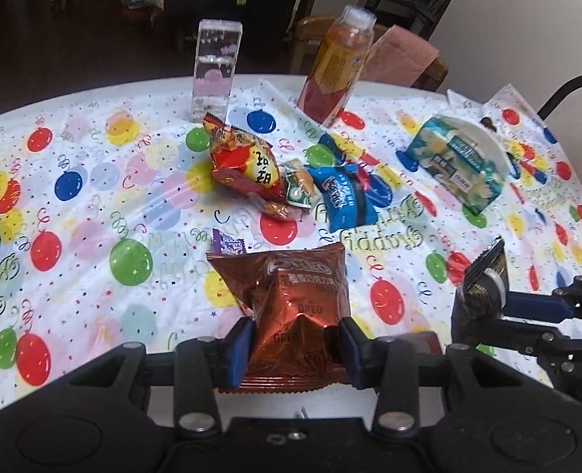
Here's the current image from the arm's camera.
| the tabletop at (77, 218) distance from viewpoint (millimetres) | 322 |
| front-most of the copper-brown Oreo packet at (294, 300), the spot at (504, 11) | copper-brown Oreo packet at (294, 300) |
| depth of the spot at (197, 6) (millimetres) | 1357 |
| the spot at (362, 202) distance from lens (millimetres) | 399 |
